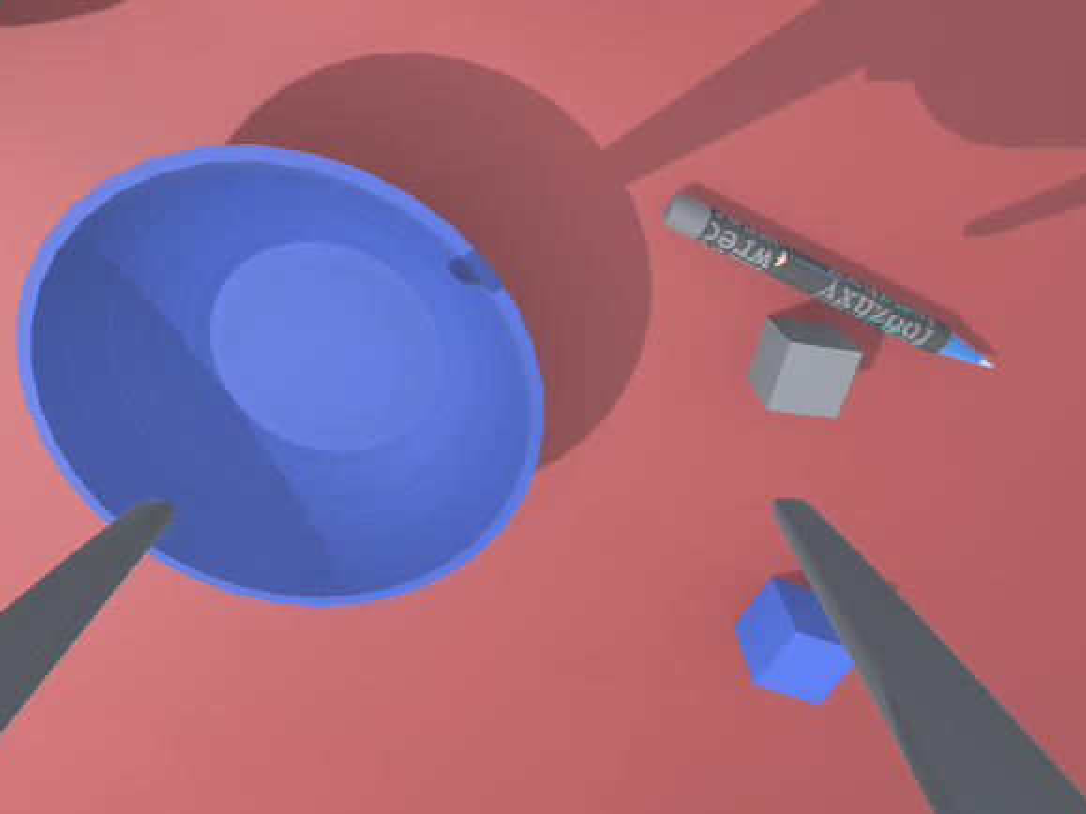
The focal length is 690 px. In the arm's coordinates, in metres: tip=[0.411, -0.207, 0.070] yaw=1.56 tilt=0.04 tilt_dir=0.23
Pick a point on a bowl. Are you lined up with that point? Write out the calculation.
Bowl: at (280, 374)
Spot straight below the gripper: (490, 356)
Gap right in the picture ≈ -0.059 m
Gap up in the picture ≈ -0.011 m
Picture right, in the arm's axes = (cos(yaw), sin(yaw)) = (cos(1.56), sin(1.56)) = (0.011, 1.000)
Picture up, in the arm's axes = (-sin(yaw), cos(yaw)) = (-1.000, 0.011)
Move = gap right × picture right + gap up × picture up = -0.059 × (0.011, 1.000) + (-0.011) × (-1.000, 0.011) = (0.010, -0.059) m
New position = tip + move = (0.411, -0.207) + (0.010, -0.059) = (0.421, -0.266) m
Distance to move = √(0.010² + (-0.059)²) = 0.060 m
Lined up (within 0.02 m)? 0.060 ≥ 0.02, so no
